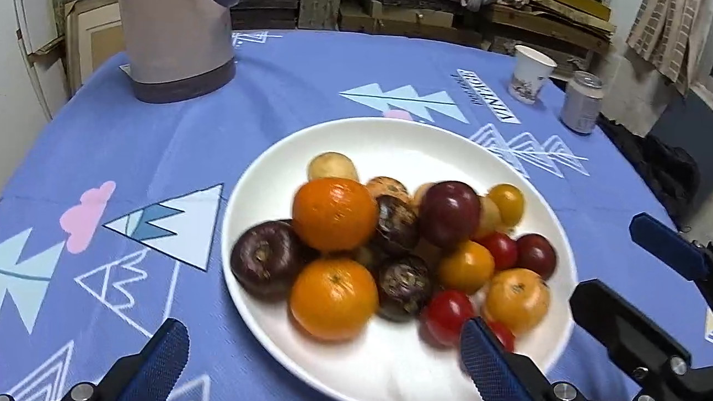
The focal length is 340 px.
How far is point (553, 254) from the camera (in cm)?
20.2
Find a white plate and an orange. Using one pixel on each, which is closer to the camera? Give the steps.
White plate: at (395, 142), depth: about 30.3 cm
Orange: at (334, 213), depth: about 16.8 cm
Compare the depths: 16.8 < 30.3
Closer to the camera: orange
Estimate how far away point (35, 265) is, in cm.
21.0
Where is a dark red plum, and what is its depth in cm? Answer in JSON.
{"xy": [450, 213], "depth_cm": 18.0}
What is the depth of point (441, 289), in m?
0.210
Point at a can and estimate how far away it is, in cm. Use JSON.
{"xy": [582, 102], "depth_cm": 38.4}
